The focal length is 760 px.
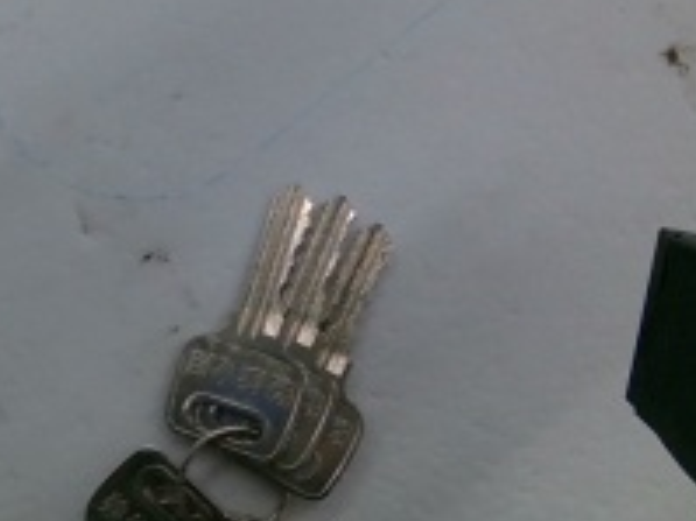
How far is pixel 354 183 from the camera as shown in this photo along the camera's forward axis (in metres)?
0.154

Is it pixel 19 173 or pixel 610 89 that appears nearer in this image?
pixel 19 173

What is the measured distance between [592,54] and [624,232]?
3.8 cm

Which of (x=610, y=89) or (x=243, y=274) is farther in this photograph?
(x=610, y=89)

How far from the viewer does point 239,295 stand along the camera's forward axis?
14.6 cm

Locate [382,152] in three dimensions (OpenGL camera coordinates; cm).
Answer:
(0.6, 2.2, -15.6)

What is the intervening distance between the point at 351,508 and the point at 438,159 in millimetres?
69

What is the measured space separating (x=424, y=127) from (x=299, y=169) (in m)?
0.027

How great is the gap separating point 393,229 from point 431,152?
1.8 centimetres

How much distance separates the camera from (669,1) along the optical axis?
6.81 inches

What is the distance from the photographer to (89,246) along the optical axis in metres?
0.142

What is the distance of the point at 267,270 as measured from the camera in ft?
0.483

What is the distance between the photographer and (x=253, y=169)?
150 mm

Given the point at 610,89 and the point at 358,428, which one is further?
the point at 610,89

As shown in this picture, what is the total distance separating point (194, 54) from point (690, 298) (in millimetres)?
101

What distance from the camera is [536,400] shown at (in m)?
0.153

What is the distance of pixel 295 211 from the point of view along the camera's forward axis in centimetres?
15.0

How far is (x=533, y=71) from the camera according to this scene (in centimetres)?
16.5

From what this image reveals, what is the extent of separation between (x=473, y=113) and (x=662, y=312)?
71 millimetres

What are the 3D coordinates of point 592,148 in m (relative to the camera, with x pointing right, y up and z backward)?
(0.048, 0.023, -0.164)

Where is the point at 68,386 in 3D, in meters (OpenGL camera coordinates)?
(-0.052, -0.024, -0.137)
